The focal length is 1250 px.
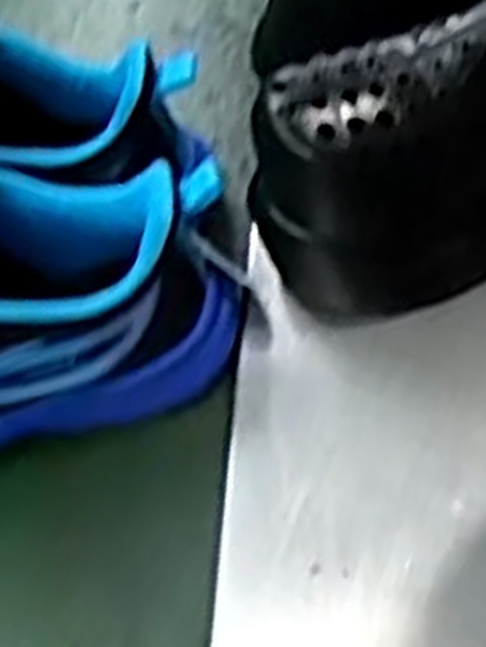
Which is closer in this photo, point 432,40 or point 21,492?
point 432,40

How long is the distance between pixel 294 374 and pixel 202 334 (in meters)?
0.051

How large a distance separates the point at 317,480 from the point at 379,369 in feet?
0.201

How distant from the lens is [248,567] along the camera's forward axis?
57.9 cm

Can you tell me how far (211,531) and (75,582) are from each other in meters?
0.064

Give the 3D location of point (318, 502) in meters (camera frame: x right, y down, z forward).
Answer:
(0.036, 0.081, 0.591)

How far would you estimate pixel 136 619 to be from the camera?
0.589 m

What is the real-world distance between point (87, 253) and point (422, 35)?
7.88 inches

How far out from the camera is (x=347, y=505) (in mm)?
589

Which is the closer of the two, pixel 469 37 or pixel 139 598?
pixel 469 37

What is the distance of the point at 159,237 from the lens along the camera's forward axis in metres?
0.551

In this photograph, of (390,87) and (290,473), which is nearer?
(390,87)

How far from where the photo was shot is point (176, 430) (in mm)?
622

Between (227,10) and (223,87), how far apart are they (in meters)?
0.062

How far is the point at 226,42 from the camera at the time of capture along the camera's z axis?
75.2 centimetres

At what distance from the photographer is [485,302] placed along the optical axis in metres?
0.617

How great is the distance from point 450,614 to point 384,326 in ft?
0.480

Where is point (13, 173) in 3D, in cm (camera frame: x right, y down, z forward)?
(-10.6, -7.0, 58.8)

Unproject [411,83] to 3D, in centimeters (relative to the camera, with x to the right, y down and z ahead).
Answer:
(7.3, -10.3, 53.0)

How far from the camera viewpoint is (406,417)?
0.602m

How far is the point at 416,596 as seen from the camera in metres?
0.557
